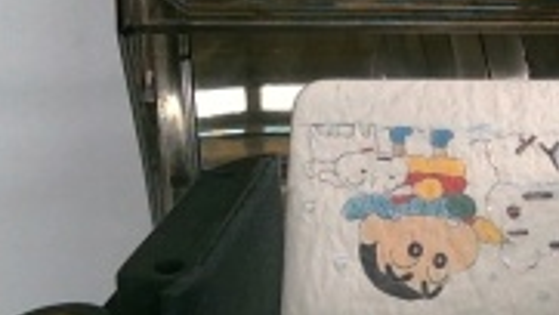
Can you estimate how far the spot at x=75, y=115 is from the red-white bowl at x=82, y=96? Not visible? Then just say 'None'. None
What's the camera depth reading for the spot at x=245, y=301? 8.4cm
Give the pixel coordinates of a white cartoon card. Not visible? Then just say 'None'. x=477, y=270
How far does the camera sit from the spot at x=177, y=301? 7.1cm
